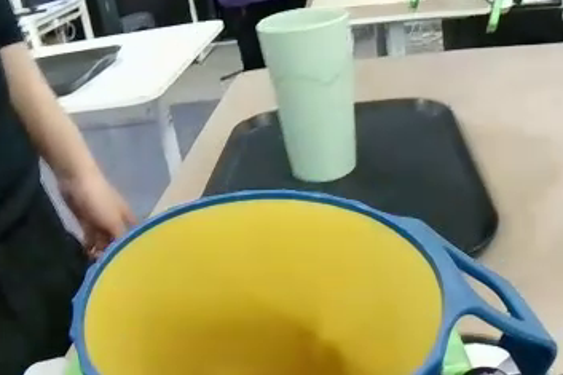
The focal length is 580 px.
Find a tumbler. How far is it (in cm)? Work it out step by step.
Location: (313, 91)
Opposite edges: (300, 8), (331, 181)
Size in pixels = sqrt((331 - 300)**2 + (181 - 8)**2) = 176 px
Real size ~ 17.5 cm
Depth = focal length * real size / size in pixels = 580 * 17.5 / 176 = 57.7 cm
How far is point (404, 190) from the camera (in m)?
0.52
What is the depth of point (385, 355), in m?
0.13
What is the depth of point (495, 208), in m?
0.45
